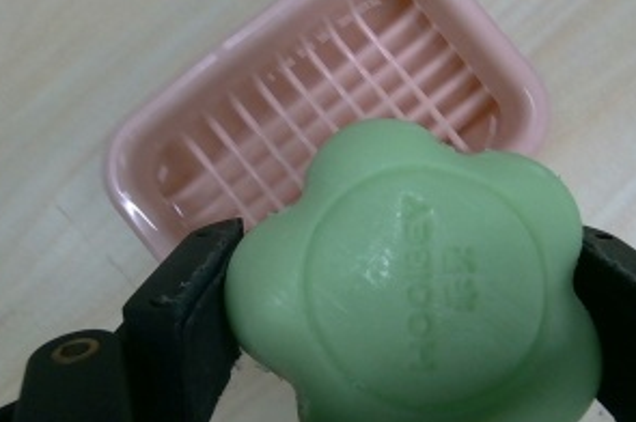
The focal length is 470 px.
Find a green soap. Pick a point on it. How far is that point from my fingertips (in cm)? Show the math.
Where the fingertips would meet: pixel (395, 253), depth ≈ 11.4 cm
Green soap: pixel (404, 304), depth ≈ 7.0 cm
Ahead = object depth − fingertip depth = 7.0 − 11.4 = -4.4 cm
Right of the fingertips ≈ -0.2 cm
Down from the fingertips ≈ 0.5 cm
Straight-line distance = √(ahead² + right² + down²) = √((-4.4)² + (-0.2)² + 0.5²) = 4.4 cm
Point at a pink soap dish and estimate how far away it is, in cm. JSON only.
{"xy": [380, 44], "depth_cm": 15.7}
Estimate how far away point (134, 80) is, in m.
0.168
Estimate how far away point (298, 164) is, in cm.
15.4
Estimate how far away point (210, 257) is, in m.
0.079
